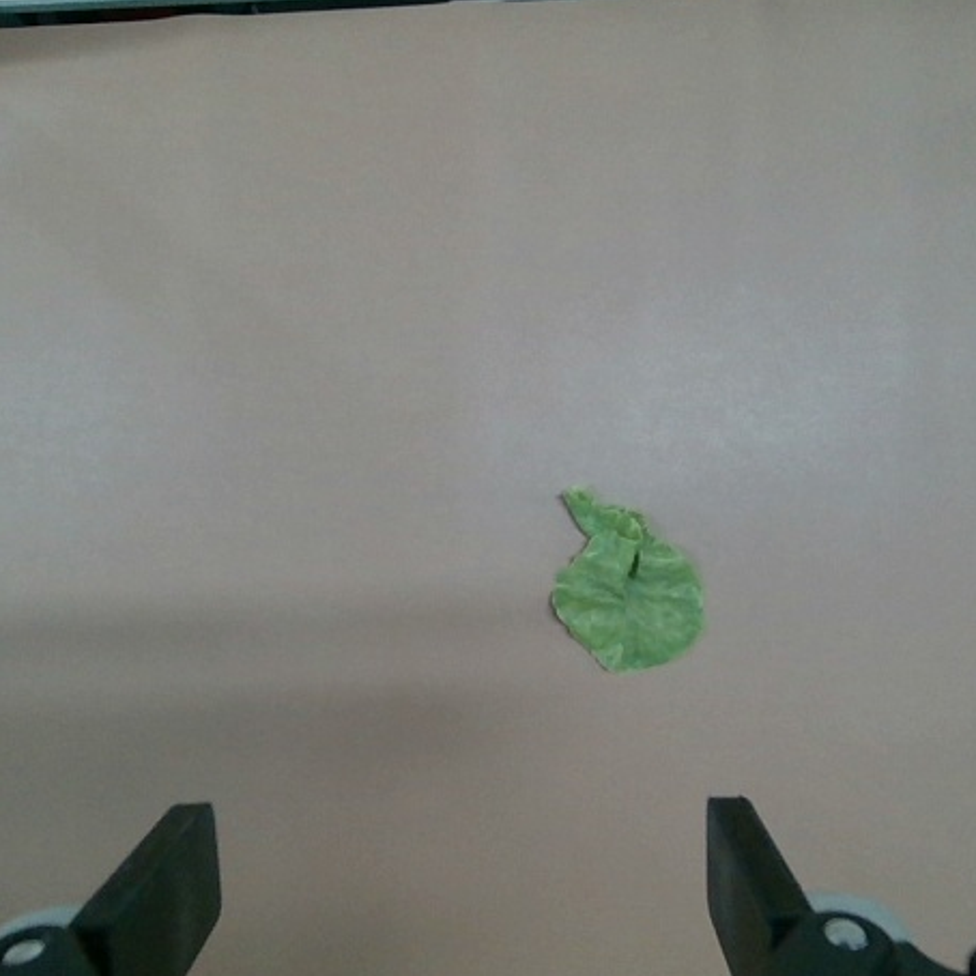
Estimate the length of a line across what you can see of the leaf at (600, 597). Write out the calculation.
Actual span ~ 9.5 cm
Opposite edges: (568, 630), (657, 540)
Apparent span = sqrt((657 - 568)**2 + (630 - 540)**2) = 127 px
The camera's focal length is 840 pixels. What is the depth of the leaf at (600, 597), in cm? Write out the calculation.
Depth = focal length * actual span / apparent span = 840 * 9.5 / 127 = 62.8 cm
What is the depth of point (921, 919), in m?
0.625
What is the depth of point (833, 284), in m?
0.608
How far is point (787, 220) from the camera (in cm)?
60.8
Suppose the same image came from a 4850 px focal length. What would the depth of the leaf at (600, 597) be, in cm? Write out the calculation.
Depth = focal length * actual span / apparent span = 4850 * 9.5 / 127 = 362.8 cm
